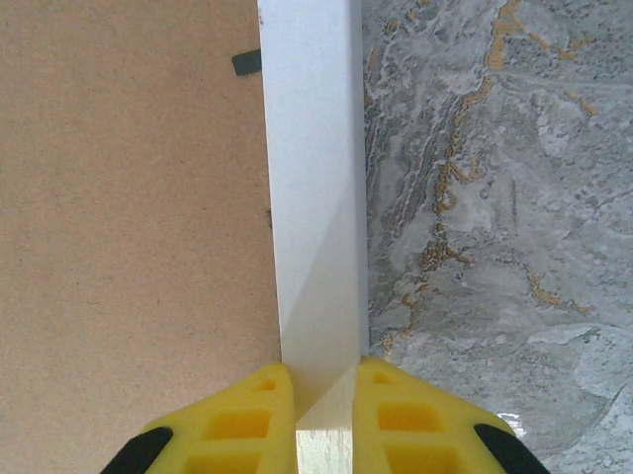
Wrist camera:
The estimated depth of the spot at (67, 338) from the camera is 0.13 m.
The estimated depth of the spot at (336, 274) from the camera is 0.09 m.
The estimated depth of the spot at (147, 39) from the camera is 0.11 m.
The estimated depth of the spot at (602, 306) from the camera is 0.10 m.
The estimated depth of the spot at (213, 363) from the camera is 0.12 m.
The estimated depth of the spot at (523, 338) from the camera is 0.10 m.
